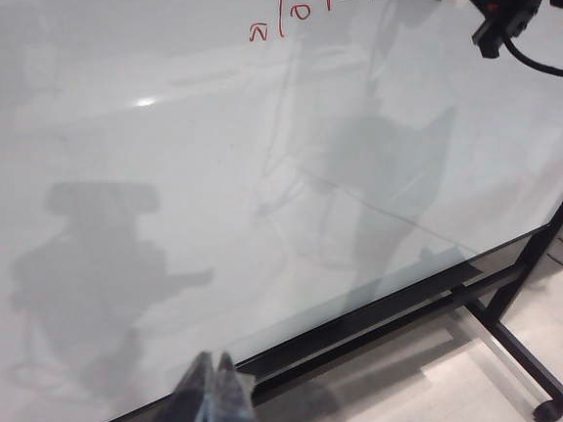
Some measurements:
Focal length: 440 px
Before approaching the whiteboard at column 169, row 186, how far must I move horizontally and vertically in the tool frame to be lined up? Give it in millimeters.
62 millimeters left, then 84 millimeters down

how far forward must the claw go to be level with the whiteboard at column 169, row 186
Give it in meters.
0.238 meters

